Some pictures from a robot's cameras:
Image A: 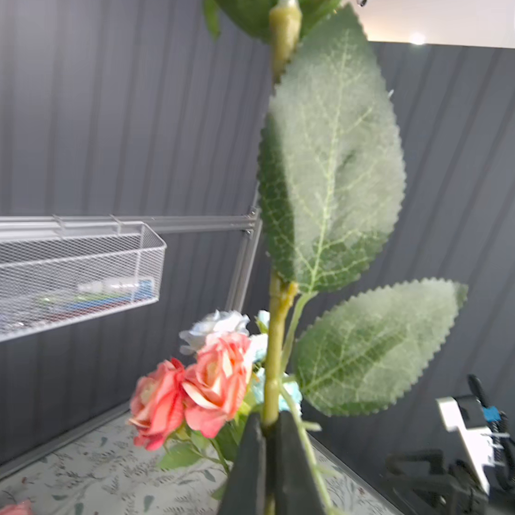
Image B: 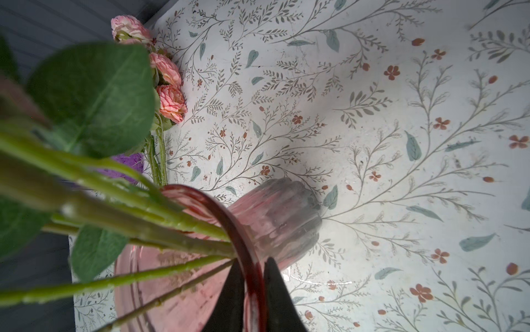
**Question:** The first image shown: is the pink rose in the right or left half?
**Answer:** left

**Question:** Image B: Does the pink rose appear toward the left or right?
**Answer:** left

